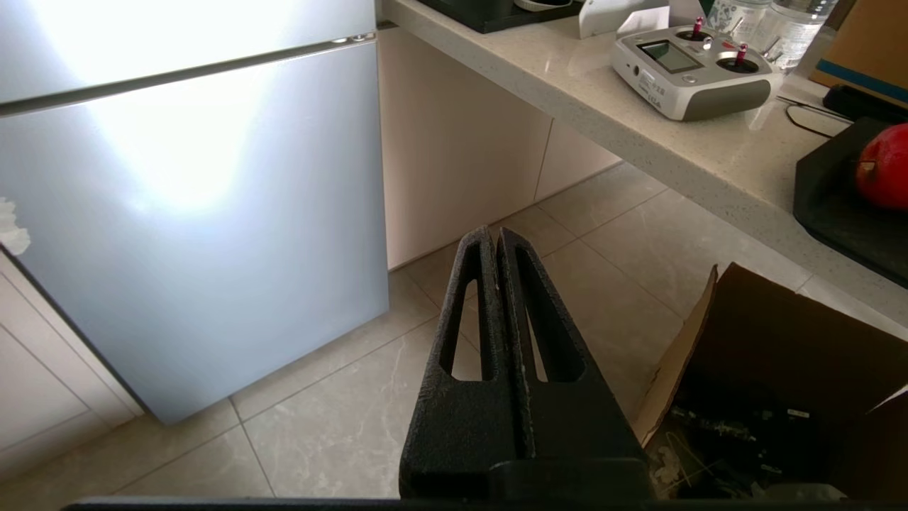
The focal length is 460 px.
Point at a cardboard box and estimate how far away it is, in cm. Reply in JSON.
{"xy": [767, 348], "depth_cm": 99.2}
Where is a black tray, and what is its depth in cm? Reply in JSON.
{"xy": [862, 229], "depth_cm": 38.5}
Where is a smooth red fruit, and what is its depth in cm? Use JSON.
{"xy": [884, 157], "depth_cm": 38.3}
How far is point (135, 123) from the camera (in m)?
0.636
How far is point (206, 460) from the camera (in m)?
1.003
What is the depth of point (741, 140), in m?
0.505
